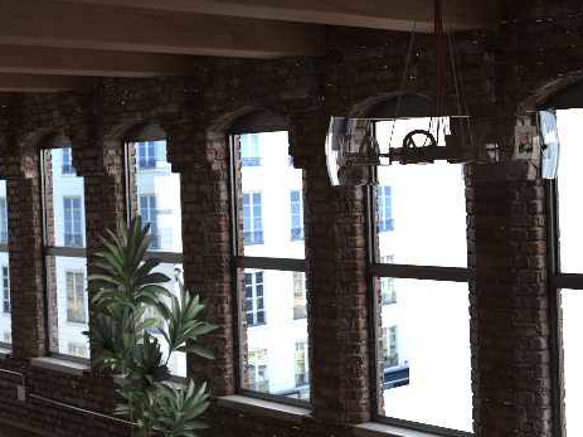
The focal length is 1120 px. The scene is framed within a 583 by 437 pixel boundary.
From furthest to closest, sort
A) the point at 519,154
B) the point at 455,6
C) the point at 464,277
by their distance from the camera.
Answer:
1. the point at 464,277
2. the point at 455,6
3. the point at 519,154

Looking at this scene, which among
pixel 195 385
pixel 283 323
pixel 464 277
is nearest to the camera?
pixel 464 277

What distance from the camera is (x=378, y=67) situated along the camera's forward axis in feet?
22.8

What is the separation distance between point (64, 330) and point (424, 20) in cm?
588

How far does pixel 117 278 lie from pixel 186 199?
104 cm

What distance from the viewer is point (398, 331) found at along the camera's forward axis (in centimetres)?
725

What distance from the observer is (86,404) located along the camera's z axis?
996cm

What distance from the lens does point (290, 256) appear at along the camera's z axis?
807cm

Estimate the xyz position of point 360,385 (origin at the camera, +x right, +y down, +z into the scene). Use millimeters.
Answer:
(460, 1106, 7404)

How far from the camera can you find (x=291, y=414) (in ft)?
25.7

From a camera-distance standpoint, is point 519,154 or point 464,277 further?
point 464,277

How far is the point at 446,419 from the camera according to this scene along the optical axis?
6.98 metres

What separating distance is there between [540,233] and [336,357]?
1.83 metres

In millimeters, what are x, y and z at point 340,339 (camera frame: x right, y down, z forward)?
(328, 802, 7434)

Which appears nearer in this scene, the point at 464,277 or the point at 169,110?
the point at 464,277

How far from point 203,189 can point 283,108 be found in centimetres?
117

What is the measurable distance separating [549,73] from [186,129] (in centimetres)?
327

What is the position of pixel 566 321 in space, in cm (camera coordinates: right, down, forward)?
(155, 58, 625)

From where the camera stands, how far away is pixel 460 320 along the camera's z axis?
22.5 feet

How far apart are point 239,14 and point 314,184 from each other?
2.39 m

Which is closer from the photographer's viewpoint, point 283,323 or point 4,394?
point 283,323

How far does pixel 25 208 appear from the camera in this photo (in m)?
10.7

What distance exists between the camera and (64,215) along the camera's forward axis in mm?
10477
